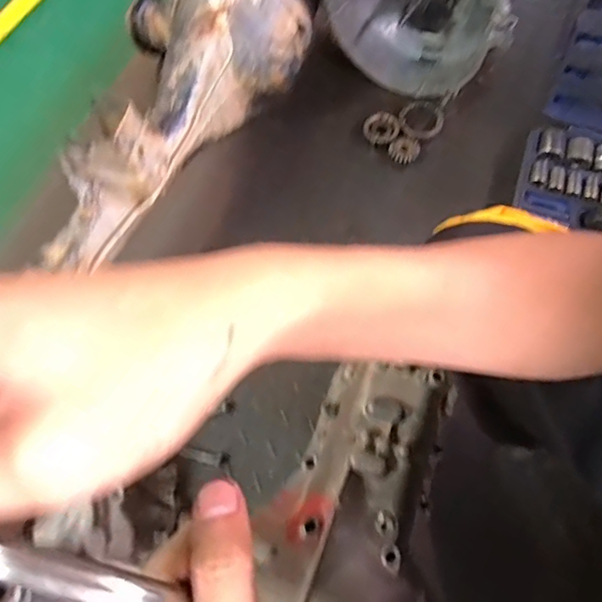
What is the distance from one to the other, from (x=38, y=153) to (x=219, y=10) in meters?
0.98

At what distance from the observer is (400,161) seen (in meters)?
0.79

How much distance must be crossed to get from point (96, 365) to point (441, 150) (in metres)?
0.74

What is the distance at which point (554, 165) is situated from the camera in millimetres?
736

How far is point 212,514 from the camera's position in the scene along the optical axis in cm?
22.6

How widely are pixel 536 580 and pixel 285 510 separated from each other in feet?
1.03

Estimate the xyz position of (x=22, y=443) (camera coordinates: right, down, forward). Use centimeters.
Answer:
(-6.4, 3.2, 14.1)

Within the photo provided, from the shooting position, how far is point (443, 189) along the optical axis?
2.571ft

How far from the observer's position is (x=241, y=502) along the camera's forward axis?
23.1cm

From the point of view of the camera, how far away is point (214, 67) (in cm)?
68.4

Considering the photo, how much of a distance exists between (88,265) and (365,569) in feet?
1.43

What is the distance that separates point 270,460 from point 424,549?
0.23 meters

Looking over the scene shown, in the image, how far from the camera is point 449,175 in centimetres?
78.4

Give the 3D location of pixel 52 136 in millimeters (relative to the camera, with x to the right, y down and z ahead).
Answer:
(-646, -446, 1471)

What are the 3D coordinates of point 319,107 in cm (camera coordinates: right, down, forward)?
(3.2, -32.3, 85.2)

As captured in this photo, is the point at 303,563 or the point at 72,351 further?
the point at 303,563

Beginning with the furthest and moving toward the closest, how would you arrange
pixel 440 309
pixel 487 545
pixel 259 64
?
pixel 259 64, pixel 487 545, pixel 440 309

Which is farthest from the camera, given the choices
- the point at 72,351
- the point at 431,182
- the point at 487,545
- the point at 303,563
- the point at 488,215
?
the point at 431,182

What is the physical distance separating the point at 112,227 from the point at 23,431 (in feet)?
1.82

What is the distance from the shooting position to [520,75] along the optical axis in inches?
32.40

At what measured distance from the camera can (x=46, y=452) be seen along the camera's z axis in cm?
14.2

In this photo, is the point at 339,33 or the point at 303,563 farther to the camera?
the point at 339,33

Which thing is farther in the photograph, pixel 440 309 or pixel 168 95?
pixel 168 95
